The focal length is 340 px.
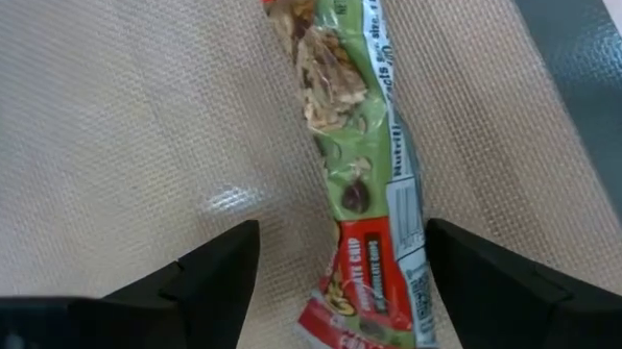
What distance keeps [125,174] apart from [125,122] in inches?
0.74

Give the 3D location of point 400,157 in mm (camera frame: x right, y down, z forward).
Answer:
(23, -4, 87)

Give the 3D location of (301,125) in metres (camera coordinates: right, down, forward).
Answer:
(-0.003, -0.017, 0.117)

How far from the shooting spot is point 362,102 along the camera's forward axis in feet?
0.284

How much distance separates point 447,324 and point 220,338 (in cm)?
7.6

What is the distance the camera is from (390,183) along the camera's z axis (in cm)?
8.5

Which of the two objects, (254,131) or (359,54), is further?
(254,131)

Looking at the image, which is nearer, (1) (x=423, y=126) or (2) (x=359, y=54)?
(2) (x=359, y=54)

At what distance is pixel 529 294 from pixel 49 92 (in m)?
0.160

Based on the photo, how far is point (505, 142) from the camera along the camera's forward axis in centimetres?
11.2

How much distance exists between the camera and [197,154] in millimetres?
119

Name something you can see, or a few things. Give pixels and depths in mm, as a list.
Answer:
- green-red granola bar [360,165]: 85 mm

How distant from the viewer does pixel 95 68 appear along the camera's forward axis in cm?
12.3

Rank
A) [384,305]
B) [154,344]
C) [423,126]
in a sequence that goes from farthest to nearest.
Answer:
[423,126] > [384,305] > [154,344]

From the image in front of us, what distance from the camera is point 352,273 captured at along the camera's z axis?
0.087m

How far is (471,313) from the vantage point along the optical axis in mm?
81

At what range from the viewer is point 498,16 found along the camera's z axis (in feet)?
0.372

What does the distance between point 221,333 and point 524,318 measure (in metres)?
0.063
